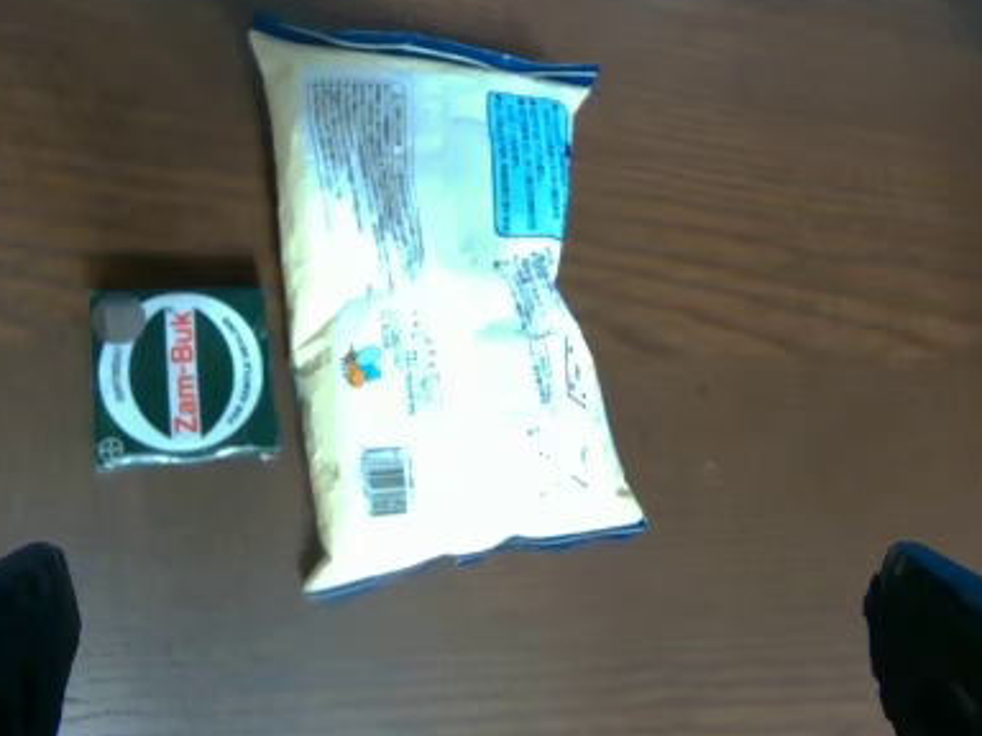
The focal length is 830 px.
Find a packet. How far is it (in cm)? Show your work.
Position in the image: (461, 448)
Edges: (422, 35), (475, 554)
Apparent size = √((475 - 422)² + (554 - 35)²) = 522 px
Real size ≈ 19.6 cm
Distance from the camera = focal length · real size / apparent size = 830 · 19.6 / 522 = 31.2 cm
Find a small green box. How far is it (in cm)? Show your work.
Position in the image: (182, 338)
Edges: (95, 381), (269, 374)
Apparent size = √((269 - 95)² + (381 - 374)²) = 174 px
Real size ≈ 5.9 cm
Distance from the camera = focal length · real size / apparent size = 830 · 5.9 / 174 = 28.1 cm
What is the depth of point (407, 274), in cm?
30.2
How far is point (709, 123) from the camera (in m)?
0.42
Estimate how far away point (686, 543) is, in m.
0.38
